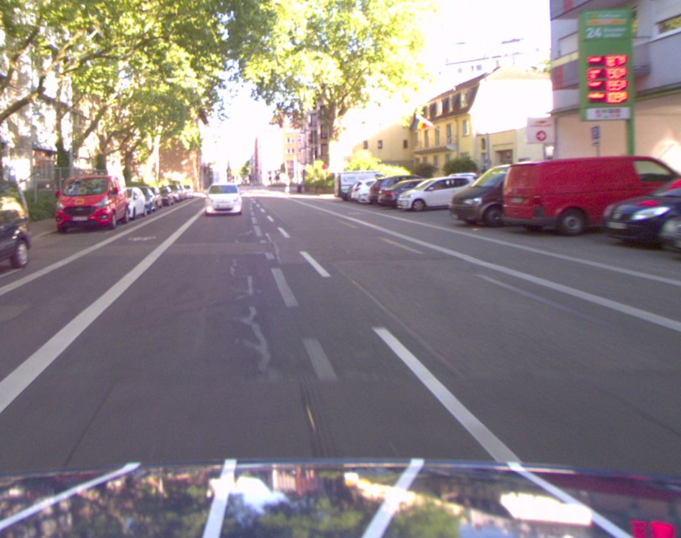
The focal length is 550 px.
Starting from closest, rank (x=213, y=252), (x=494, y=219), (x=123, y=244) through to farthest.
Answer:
(x=213, y=252) → (x=123, y=244) → (x=494, y=219)

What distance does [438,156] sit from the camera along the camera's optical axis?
215 feet

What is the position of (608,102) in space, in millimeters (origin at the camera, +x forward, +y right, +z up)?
(17763, 7713, 5062)

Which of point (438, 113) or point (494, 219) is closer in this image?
point (494, 219)

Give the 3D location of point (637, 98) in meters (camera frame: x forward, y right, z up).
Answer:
(20.42, 9.75, 5.93)

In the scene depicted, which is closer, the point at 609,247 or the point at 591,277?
the point at 591,277

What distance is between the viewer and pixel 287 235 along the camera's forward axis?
1555 cm

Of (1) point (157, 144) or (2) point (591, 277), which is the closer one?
(2) point (591, 277)

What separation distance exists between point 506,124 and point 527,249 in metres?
41.1

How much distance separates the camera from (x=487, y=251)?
41.9 feet

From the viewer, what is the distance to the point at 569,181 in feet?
48.6

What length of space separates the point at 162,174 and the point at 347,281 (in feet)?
212

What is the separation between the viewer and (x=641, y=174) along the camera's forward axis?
15.1 meters

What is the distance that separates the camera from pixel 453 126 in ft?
200

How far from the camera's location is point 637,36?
21.2 meters

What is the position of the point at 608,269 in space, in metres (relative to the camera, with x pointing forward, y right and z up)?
(10.66, 4.39, 0.10)

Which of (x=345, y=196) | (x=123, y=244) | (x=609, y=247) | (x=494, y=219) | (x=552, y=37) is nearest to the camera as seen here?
(x=609, y=247)

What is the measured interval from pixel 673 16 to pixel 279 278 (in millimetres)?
17540

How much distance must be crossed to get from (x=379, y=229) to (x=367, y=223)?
2440mm

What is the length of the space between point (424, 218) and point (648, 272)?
479 inches

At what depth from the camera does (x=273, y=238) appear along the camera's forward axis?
1496 centimetres

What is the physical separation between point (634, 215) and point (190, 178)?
57.6 m

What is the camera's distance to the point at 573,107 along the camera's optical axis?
23.7 metres
